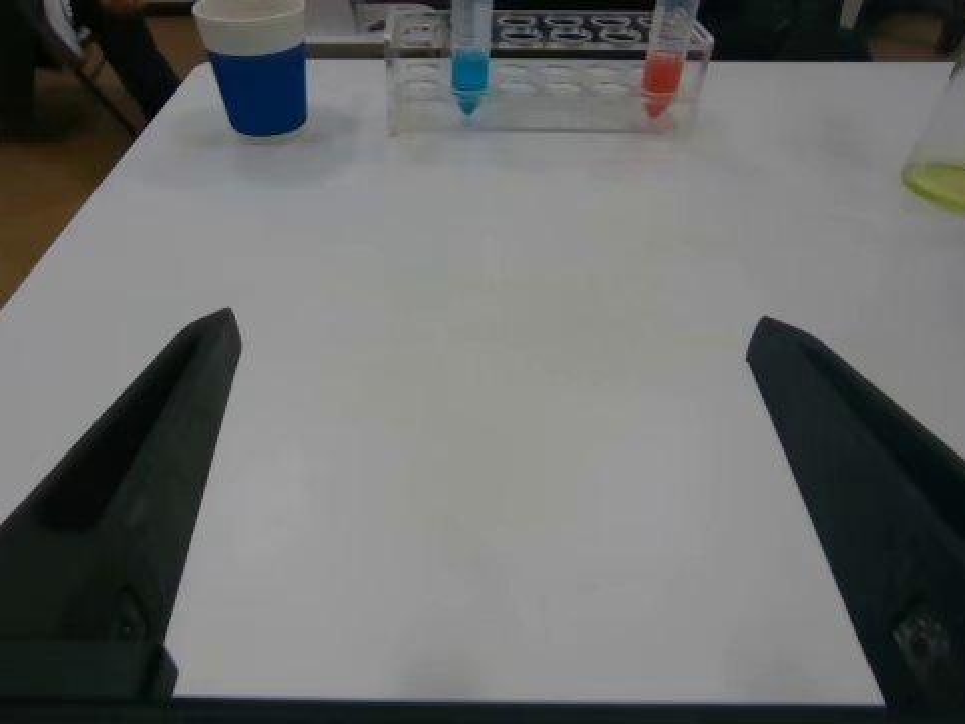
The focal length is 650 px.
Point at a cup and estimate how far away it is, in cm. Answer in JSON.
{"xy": [250, 29], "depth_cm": 43.0}
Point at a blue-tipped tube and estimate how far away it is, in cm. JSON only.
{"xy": [469, 93], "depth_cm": 48.9}
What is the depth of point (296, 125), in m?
0.503
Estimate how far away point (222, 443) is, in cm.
28.4
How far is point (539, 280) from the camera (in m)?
0.370
